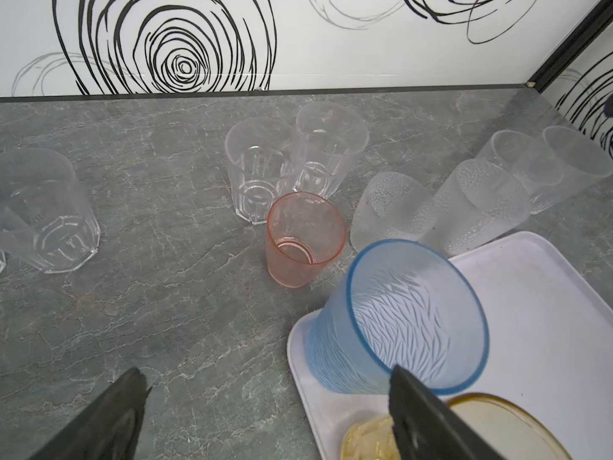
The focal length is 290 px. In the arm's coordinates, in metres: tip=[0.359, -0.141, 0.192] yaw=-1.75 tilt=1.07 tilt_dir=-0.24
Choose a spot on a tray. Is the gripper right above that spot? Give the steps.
Tray: at (571, 364)
Spot straight below the gripper: (239, 410)
Error right in the picture: about 0.351 m
Error up in the picture: about 0.037 m
Picture right, in the arm's axes = (cos(yaw), sin(yaw)) = (cos(-1.75), sin(-1.75)) = (-0.178, -0.984)
Picture up, in the arm's axes = (-sin(yaw), cos(yaw)) = (0.984, -0.178)
Move = error right * picture right + error up * picture up = 0.351 * (-0.178, -0.984) + 0.037 * (0.984, -0.178) = (-0.026, -0.352) m
New position = tip + move = (0.359, -0.141) + (-0.026, -0.352) = (0.333, -0.493) m
Length of the move = sqrt((-0.026)^2 + (-0.352)^2) = 0.353 m
Lined up (within 0.02 m)? 0.353 >= 0.02, so no
